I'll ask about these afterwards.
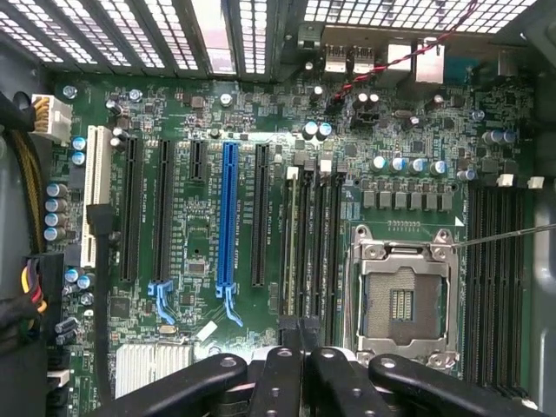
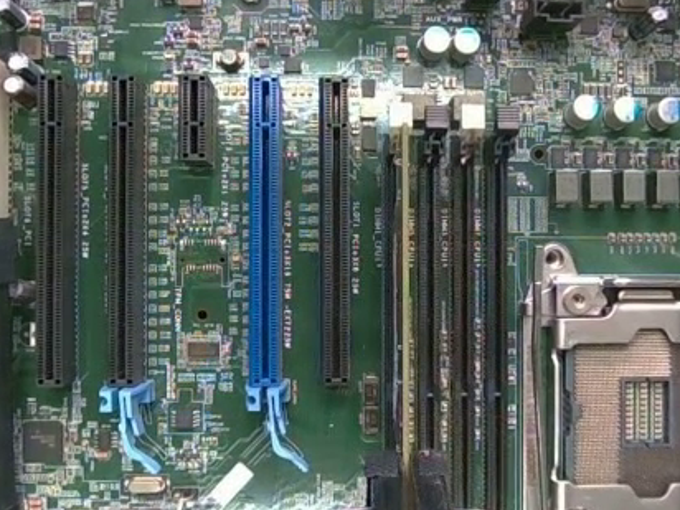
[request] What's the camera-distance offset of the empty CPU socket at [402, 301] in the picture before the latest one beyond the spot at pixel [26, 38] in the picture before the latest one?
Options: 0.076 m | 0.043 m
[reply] 0.043 m
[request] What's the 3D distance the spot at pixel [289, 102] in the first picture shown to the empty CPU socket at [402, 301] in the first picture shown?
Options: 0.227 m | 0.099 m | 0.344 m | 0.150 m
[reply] 0.150 m
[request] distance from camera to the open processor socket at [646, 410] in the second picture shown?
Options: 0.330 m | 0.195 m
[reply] 0.195 m
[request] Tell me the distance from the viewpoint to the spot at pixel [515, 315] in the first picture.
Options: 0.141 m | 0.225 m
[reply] 0.225 m
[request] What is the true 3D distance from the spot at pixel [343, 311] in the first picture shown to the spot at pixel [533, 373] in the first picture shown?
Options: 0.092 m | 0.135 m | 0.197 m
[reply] 0.135 m
